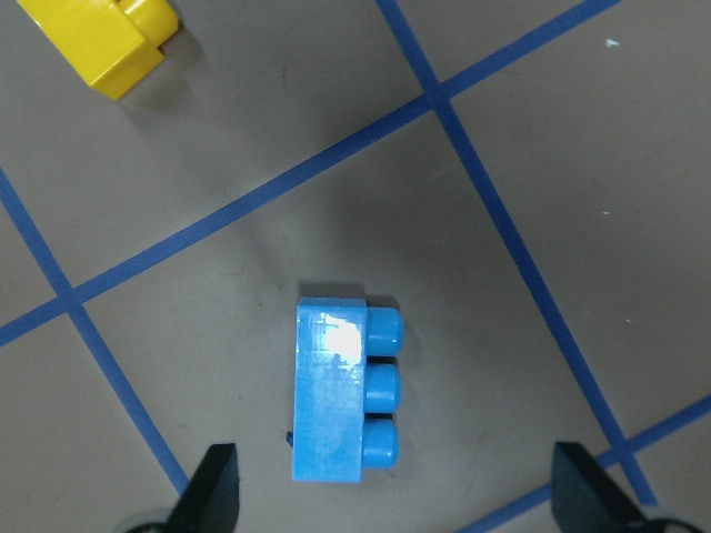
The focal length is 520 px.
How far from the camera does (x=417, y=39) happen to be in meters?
0.286

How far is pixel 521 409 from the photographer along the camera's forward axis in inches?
12.12

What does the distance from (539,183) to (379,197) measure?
0.092 metres

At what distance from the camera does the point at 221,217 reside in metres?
0.293

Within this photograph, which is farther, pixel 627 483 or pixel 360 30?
pixel 627 483

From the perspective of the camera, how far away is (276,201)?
0.293 meters

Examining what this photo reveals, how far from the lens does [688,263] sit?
0.302m

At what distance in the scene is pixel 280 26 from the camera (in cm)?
28.4

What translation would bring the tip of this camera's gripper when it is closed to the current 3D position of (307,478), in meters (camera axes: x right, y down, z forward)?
(-0.040, 0.055, 0.115)

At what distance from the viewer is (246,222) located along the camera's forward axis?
0.964 feet

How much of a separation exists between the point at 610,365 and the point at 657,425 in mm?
49

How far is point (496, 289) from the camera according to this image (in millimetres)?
301

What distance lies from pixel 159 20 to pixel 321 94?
0.090 meters

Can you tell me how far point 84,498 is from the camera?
30.6 cm

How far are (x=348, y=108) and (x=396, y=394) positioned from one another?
0.161 meters

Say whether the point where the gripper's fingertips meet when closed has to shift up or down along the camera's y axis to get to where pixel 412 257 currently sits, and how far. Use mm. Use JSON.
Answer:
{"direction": "up", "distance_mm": 64}

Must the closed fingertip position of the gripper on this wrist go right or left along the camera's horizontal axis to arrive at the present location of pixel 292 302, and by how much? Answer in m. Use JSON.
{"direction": "left", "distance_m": 0.051}

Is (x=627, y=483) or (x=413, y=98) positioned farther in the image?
(x=627, y=483)

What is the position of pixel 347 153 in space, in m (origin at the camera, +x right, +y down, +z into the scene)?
(-0.006, -0.065, 0.291)

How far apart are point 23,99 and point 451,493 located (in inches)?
13.17

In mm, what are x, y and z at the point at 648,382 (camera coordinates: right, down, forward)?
(174, 68, 308)

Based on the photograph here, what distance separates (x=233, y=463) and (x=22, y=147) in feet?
0.799

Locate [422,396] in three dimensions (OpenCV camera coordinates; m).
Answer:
(0.038, 0.077, 0.307)

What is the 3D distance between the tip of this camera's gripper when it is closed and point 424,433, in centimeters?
15.7
